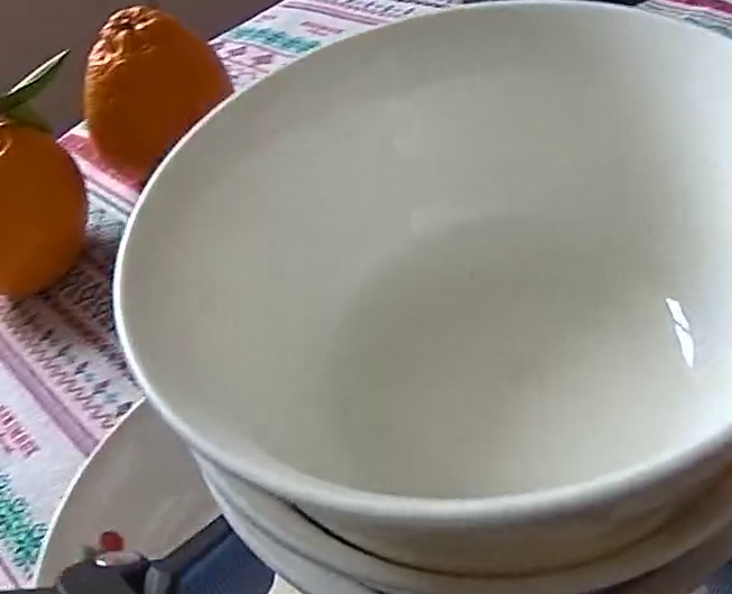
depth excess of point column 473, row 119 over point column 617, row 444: 32 mm
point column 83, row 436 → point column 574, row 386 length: 235 mm
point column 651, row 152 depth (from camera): 144 mm
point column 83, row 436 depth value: 317 mm
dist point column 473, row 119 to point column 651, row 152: 35 mm
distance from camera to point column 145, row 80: 394 mm
